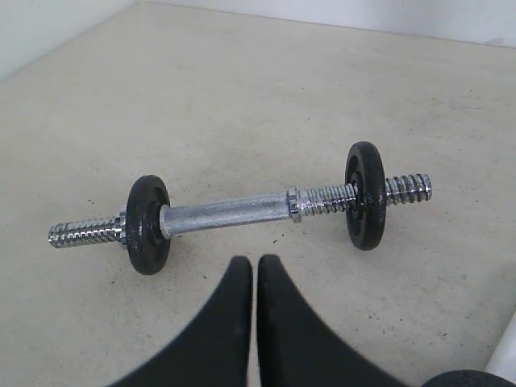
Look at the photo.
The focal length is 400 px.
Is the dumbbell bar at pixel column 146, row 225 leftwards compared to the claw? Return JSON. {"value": true}
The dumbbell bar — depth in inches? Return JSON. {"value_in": 13.3}
